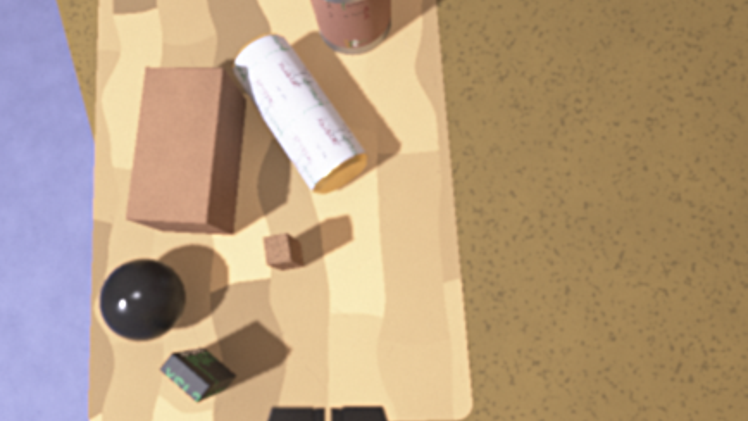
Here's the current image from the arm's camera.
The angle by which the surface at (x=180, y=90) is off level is 0 degrees.
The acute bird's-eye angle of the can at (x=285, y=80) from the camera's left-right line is 56 degrees.
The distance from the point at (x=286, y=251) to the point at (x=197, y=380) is 11.1 cm.
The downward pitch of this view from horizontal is 80 degrees.
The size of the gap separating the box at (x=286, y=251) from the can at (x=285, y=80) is 4.0 cm.
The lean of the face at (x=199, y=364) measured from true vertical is 1 degree.
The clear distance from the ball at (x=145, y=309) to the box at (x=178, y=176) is 2.6 cm.
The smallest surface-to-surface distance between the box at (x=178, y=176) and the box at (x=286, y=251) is 4.1 cm.
